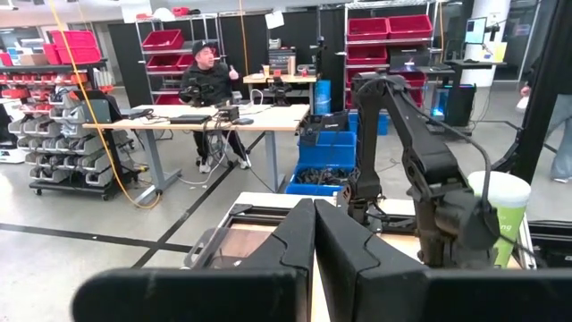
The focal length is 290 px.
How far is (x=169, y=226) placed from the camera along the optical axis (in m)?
2.363

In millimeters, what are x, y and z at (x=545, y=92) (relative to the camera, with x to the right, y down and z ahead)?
(517, -143, 576)

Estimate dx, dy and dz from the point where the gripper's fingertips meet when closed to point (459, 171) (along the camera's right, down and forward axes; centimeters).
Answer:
(27.3, -0.6, 36.5)

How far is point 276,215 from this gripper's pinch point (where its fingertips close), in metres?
0.788

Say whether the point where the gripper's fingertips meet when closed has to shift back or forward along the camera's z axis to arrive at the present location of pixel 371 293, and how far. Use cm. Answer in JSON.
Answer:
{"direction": "back", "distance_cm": 5.6}

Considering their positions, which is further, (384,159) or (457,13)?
(457,13)

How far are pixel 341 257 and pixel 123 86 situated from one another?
644.6 centimetres

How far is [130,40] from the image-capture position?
498.5cm

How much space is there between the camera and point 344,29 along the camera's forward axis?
4.387 metres

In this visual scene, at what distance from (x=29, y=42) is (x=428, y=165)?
3.427 m

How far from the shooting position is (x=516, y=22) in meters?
4.246

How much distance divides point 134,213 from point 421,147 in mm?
2664

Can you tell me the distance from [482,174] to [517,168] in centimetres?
10.9

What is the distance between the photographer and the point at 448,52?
4.141m

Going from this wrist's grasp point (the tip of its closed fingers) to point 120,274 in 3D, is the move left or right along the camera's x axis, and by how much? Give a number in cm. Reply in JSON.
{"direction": "left", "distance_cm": 3.1}

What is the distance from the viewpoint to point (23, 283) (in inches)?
72.60

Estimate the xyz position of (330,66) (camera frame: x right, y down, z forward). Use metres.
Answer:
(0.667, -1.543, 4.601)

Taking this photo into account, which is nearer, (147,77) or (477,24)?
(477,24)

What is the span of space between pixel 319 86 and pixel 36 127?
3190 millimetres

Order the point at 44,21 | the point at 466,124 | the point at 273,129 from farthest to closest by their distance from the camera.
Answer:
the point at 44,21, the point at 466,124, the point at 273,129

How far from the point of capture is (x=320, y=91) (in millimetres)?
4035

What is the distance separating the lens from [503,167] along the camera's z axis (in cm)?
65.7

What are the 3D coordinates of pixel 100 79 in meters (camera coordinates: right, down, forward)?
(-1.739, -0.782, 2.654)

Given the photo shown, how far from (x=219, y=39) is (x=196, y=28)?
43.2 cm

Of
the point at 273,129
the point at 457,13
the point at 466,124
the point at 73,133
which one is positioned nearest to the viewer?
the point at 273,129

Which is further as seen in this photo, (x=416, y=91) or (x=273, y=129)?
(x=416, y=91)

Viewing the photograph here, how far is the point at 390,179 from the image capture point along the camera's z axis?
296.2 cm
